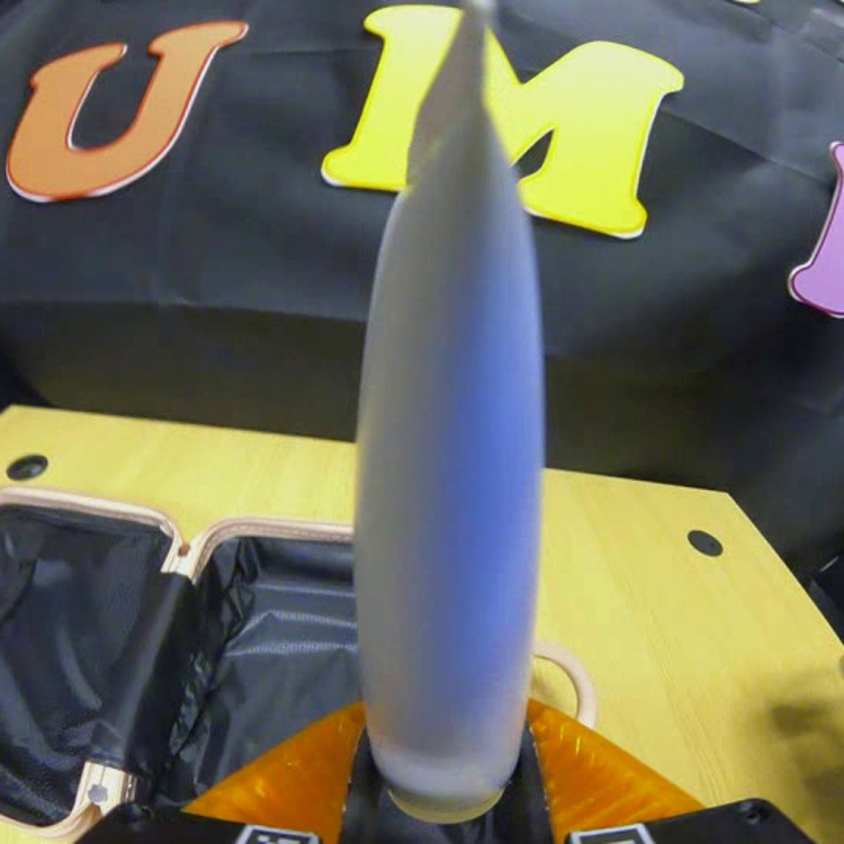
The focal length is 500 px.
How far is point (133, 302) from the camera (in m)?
0.425
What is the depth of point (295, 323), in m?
0.469
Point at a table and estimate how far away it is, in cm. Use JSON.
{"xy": [694, 642], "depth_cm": 41.7}
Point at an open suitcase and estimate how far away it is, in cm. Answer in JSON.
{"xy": [83, 658], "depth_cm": 21.8}
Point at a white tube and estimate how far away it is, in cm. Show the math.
Pixel: (450, 517)
Endpoints: (358, 403), (544, 410)
Size in pixels = √((544 - 358)² + (410 - 403)²) = 186 px
Real size ≈ 2.8 cm
Depth = focal length × real size / size in pixels = 500 × 2.8 / 186 = 7.5 cm
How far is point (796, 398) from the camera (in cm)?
58.5
